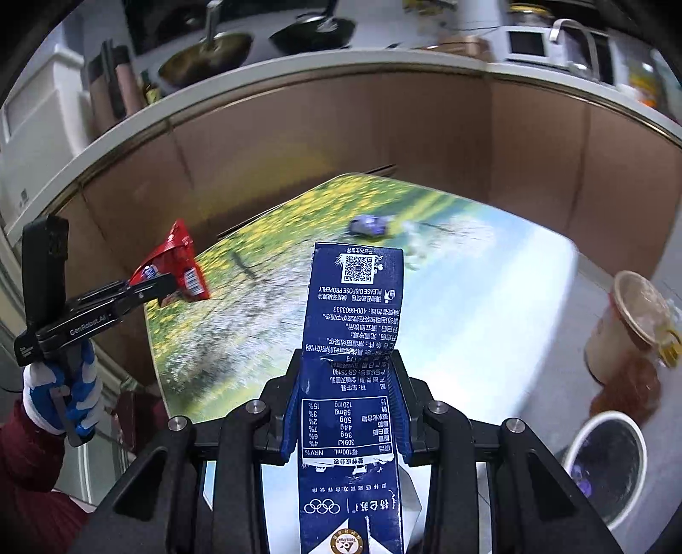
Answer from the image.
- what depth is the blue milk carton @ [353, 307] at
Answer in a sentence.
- From the viewpoint of this photo, the blue milk carton @ [353, 307] is 10 cm away.
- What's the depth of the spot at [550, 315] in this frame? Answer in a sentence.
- The z-distance from the camera to the spot at [550, 315] is 24 cm.
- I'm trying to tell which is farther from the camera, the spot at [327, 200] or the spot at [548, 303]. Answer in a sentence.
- Between the spot at [327, 200] and the spot at [548, 303], the more distant from the lens is the spot at [327, 200].
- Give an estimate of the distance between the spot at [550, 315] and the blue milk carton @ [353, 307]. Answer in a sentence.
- As the crow flies, the spot at [550, 315] to the blue milk carton @ [353, 307] is 28 cm.
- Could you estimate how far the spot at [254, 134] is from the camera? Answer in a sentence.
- The photo places the spot at [254, 134] at a depth of 51 cm.
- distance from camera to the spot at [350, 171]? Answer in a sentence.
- The camera sees the spot at [350, 171] at a depth of 70 cm.
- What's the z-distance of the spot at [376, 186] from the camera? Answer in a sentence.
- From the lens, the spot at [376, 186] is about 56 cm away.
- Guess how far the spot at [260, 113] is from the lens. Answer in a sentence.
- Seen from the camera, the spot at [260, 113] lies at a depth of 48 cm.
